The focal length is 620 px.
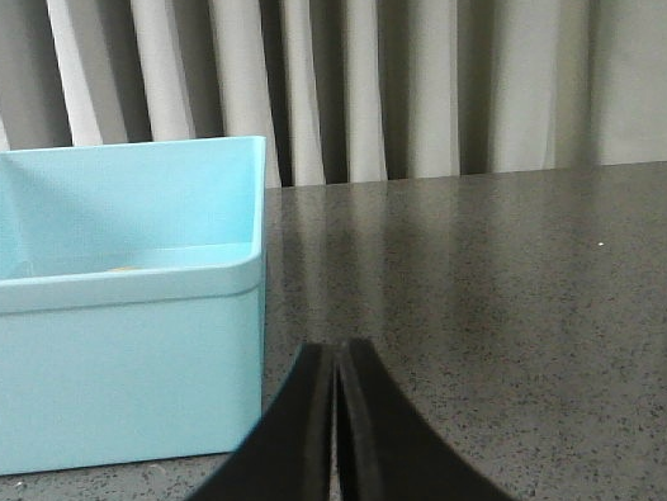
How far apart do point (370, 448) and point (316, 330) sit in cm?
34.8

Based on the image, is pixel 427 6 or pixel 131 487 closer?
pixel 131 487

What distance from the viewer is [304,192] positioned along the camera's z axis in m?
0.750

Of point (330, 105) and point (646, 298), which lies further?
point (330, 105)

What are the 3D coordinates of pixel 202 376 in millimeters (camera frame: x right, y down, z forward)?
(-59, 57, 286)

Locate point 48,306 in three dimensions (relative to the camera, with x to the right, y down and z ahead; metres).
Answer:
(-0.118, 0.023, 0.265)

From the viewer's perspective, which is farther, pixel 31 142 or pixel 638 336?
pixel 31 142

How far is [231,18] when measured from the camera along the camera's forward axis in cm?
69.9

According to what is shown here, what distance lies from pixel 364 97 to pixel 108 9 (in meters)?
0.313

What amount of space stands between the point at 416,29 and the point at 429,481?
27.51 inches

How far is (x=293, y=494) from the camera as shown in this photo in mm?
69

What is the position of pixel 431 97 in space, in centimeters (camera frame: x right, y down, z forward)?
(11.7, -18.3, 73.3)

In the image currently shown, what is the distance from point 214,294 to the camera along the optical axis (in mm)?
269

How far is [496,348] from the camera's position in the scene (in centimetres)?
38.9

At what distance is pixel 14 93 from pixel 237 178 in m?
0.355

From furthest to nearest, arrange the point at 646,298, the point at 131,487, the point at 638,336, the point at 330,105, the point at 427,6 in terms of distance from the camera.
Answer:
the point at 330,105 > the point at 427,6 > the point at 646,298 > the point at 638,336 > the point at 131,487

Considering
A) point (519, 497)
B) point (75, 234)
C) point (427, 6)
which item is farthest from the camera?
point (427, 6)

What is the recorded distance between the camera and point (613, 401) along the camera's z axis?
0.331m

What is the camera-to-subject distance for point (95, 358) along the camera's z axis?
0.277 meters

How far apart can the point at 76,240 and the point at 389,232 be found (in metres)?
0.288

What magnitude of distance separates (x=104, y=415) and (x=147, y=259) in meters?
0.283

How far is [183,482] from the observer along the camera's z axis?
293mm

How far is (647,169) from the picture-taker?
744 mm
